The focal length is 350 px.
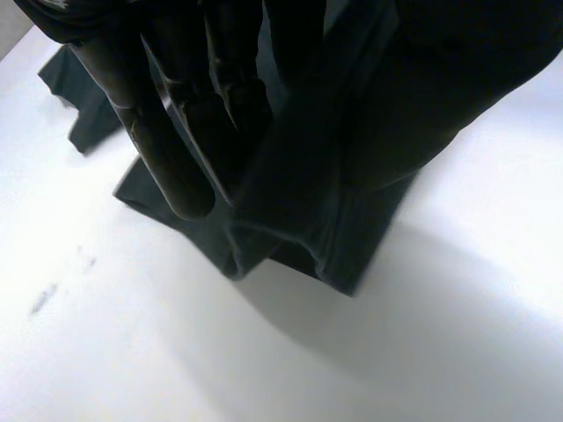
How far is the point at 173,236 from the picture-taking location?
37.6 cm

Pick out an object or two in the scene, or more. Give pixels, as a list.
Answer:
- leg hem (290,229)

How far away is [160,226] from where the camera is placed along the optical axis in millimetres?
384

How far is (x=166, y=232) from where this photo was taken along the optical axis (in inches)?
14.92

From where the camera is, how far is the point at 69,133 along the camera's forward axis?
18.55 inches

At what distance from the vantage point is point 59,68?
0.493 meters

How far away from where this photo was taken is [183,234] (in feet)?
1.223
